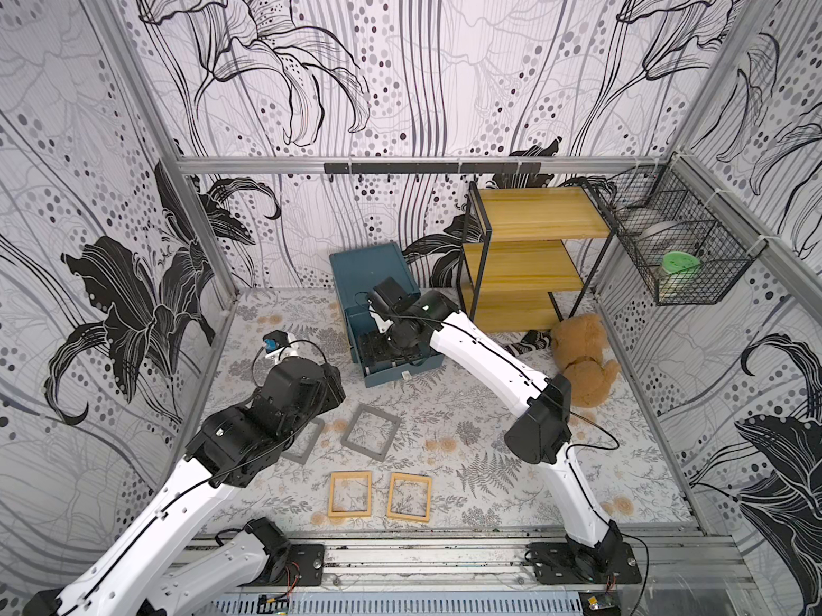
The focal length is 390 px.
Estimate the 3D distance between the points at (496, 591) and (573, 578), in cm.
14.8
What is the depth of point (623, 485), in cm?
84.7
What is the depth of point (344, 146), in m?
0.927
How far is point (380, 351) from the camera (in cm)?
76.4
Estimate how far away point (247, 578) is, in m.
0.615
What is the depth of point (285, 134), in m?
0.900
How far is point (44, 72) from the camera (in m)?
0.603
